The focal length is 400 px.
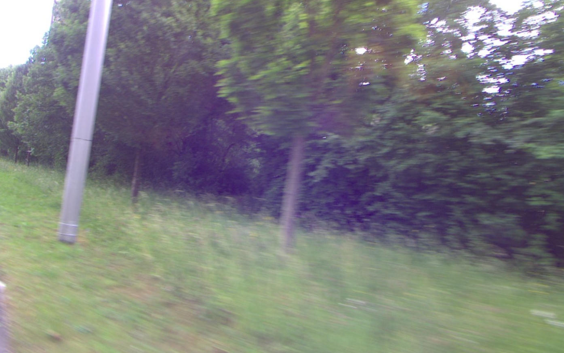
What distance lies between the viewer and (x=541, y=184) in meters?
8.60

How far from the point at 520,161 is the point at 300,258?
680 centimetres

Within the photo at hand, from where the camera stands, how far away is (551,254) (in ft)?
28.1

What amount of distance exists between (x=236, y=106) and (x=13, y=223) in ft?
19.0

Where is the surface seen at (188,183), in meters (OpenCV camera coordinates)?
(-5.30, 0.37, 22.39)

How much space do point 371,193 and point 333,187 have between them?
3.68 feet

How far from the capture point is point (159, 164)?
26.4 m

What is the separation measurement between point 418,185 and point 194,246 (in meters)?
7.34

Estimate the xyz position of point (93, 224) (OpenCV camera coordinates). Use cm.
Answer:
(-458, 112, 950)

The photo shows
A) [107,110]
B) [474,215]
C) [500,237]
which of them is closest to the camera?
[500,237]

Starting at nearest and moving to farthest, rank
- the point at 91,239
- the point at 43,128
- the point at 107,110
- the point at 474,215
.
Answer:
the point at 91,239
the point at 474,215
the point at 107,110
the point at 43,128

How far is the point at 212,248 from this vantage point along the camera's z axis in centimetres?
687

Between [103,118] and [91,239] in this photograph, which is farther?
[103,118]

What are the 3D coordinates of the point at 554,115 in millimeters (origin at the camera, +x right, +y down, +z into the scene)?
(5480, -1189, 8285)

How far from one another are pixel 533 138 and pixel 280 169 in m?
7.65

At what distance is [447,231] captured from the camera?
1001 centimetres

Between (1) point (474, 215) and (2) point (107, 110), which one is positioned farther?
(2) point (107, 110)

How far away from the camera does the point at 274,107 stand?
225 inches

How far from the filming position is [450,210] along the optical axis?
9.99 meters

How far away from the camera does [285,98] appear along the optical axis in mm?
5756

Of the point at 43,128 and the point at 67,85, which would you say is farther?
the point at 43,128

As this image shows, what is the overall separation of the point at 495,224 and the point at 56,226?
32.1 ft

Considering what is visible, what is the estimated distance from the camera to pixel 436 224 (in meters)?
10.3
